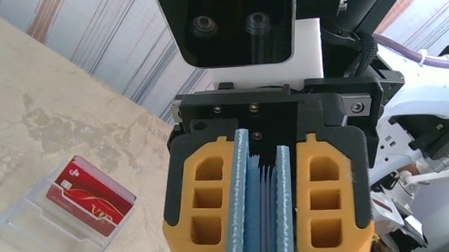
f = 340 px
**Question:** Determine whether the red credit card is narrower than 4 centimeters. Reply YES or NO.
**Answer:** NO

**Question:** Measure longest side of the red credit card. Give it in cm. Round it.
**Answer:** 9 centimeters

